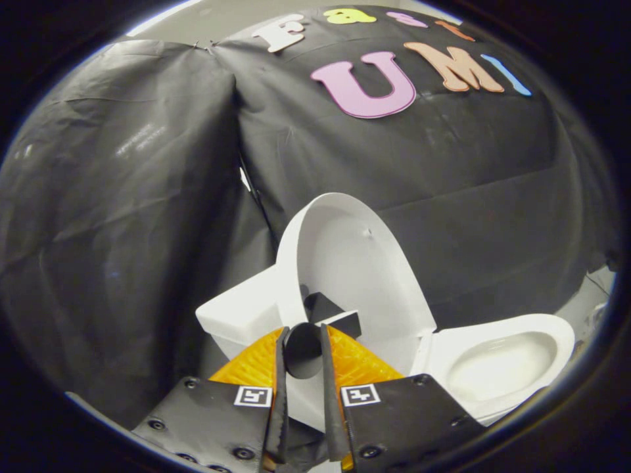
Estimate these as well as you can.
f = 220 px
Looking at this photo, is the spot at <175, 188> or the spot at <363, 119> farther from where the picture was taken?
spot at <363, 119>

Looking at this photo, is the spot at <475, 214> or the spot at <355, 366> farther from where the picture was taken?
spot at <475, 214>

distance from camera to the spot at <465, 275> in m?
0.538

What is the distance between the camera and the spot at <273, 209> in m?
0.631

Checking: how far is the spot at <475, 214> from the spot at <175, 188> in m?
0.778

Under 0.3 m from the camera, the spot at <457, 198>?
No

